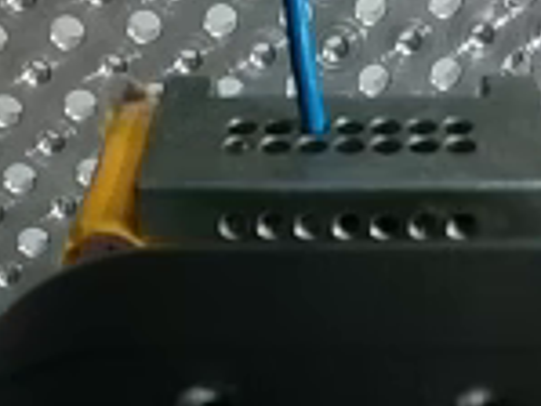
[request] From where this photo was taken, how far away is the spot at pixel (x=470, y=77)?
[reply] Approximately 30.0 centimetres
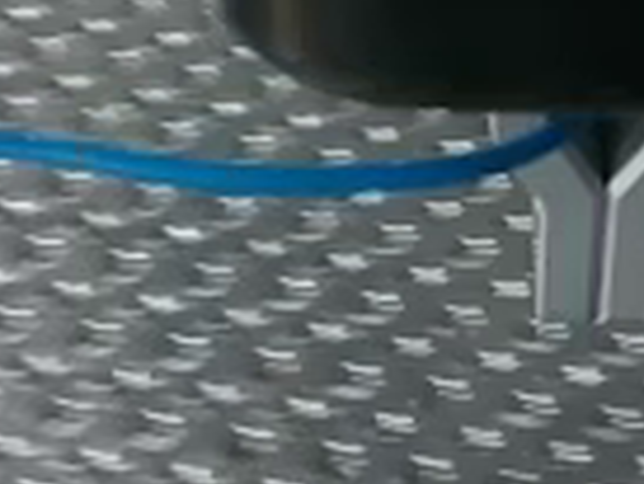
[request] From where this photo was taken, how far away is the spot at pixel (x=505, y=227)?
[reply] Approximately 34.8 centimetres
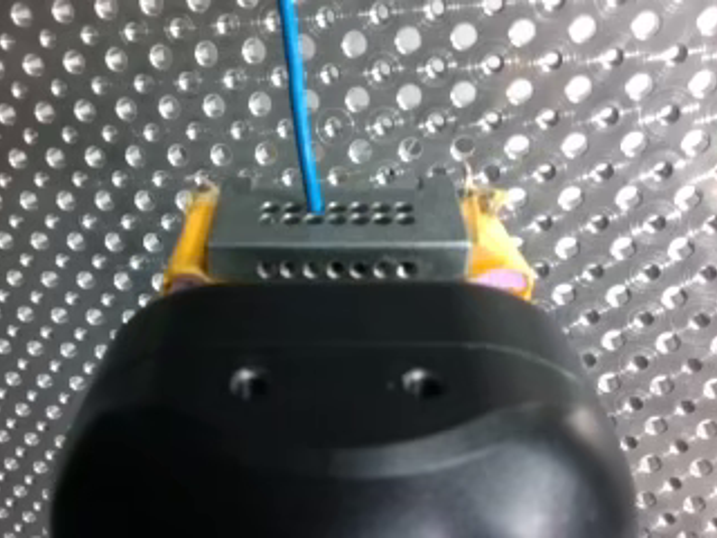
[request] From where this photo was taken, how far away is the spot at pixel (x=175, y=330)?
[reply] Approximately 8.5 centimetres
